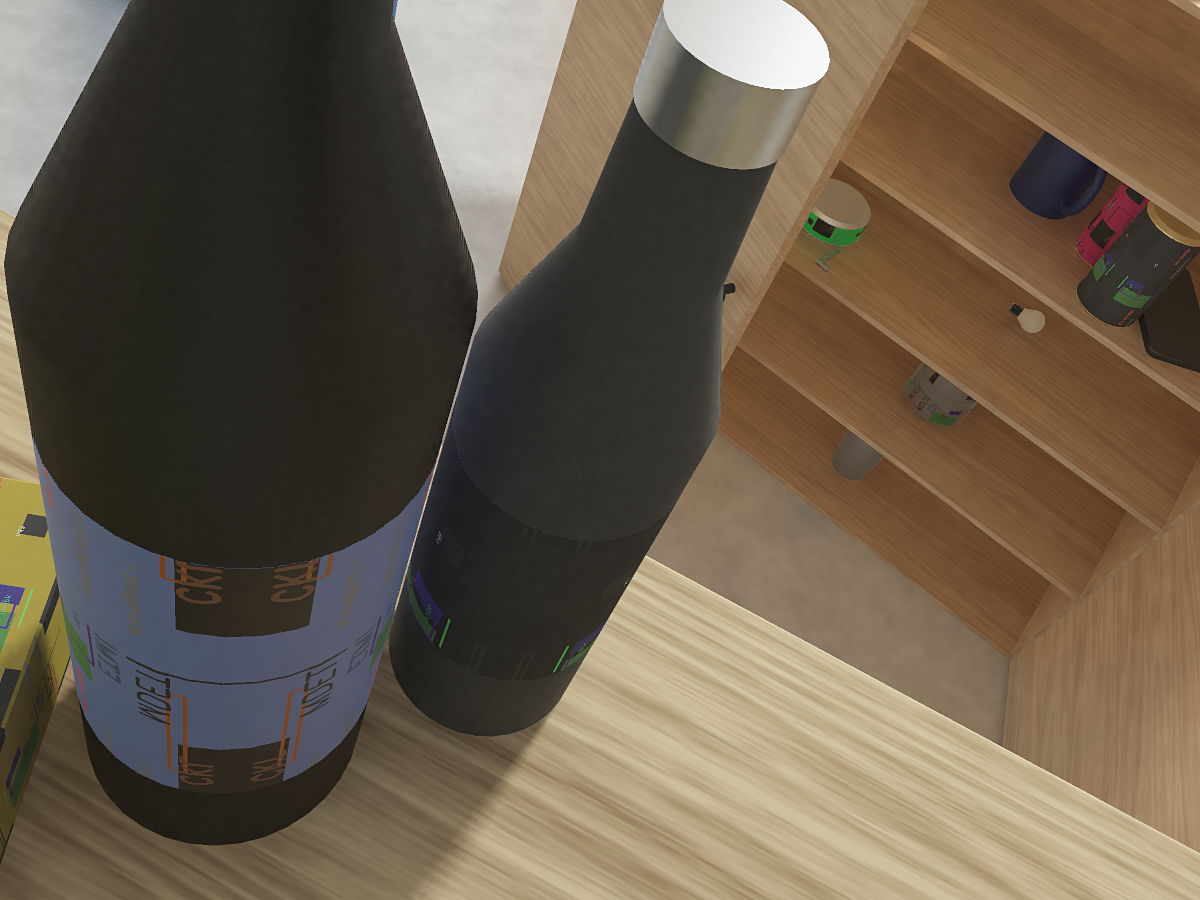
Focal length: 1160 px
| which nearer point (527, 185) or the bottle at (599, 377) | The bottle at (599, 377). |
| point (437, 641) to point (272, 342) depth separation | 156 mm. |
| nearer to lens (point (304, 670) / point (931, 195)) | Point (304, 670). |
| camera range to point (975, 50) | 1109 mm. |
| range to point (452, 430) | 276 mm. |
